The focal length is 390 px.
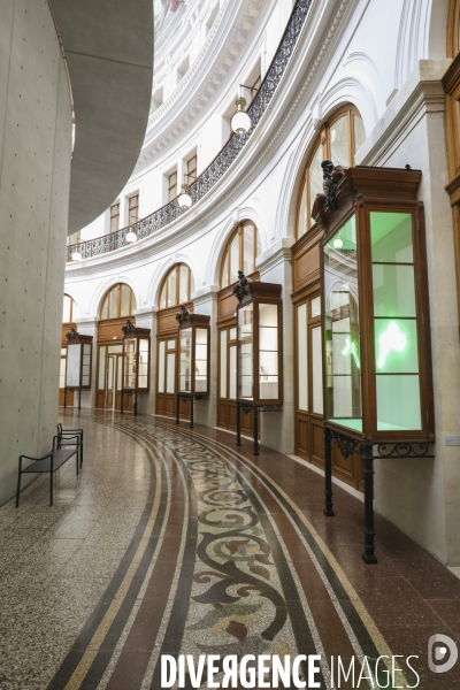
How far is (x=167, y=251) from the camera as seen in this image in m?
14.2

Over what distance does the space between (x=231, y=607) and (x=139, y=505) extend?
2259 mm

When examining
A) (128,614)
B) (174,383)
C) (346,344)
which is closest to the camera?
(128,614)

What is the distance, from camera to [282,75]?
7191 millimetres

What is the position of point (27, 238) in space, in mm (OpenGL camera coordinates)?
(-2476, 1297, -4746)

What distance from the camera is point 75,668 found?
1.94 metres

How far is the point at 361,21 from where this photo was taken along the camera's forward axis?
16.0 feet

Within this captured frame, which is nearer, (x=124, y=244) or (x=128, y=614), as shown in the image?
(x=128, y=614)

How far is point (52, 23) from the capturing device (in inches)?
205

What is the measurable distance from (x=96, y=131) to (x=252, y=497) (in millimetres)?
7213

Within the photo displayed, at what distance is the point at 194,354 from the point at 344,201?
26.2ft

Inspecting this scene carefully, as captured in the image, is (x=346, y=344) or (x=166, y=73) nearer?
(x=346, y=344)

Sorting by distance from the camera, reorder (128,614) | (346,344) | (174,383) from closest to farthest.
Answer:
1. (128,614)
2. (346,344)
3. (174,383)

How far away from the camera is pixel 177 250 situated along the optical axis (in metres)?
13.5

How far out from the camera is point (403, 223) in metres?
3.58

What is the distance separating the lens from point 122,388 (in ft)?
48.2

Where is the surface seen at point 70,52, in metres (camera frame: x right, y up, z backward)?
(-2.45, 4.50, -5.99)

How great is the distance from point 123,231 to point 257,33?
29.8ft

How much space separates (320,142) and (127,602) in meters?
6.87

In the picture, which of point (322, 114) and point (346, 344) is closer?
point (346, 344)

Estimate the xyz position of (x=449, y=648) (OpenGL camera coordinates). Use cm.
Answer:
(120, -166, -213)

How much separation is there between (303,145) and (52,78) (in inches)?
160

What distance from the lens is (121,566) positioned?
9.87 ft
